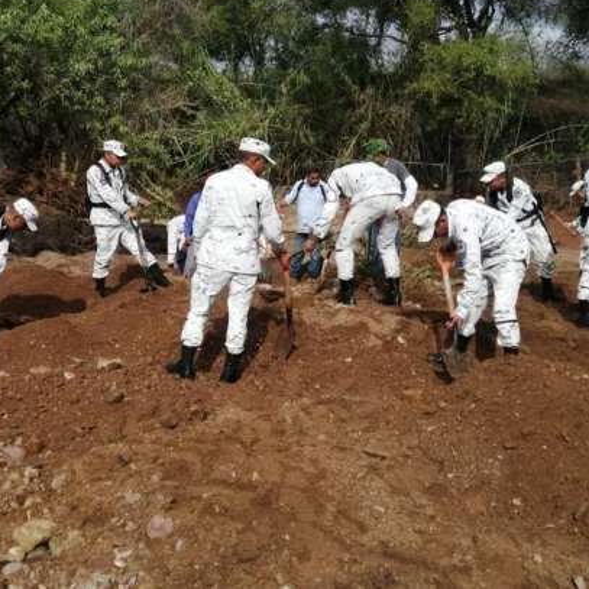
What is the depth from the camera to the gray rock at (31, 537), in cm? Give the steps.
Edges: (14, 544), (53, 523)
Real span across the line of sight ≈ 21.5 cm
Span in pixels = √((53 - 14)² + (544 - 523)²) = 44 px
Focal length ≈ 770 px
Distance = focal length · real span / span in pixels = 770 · 21.5 / 44 = 376.2 cm
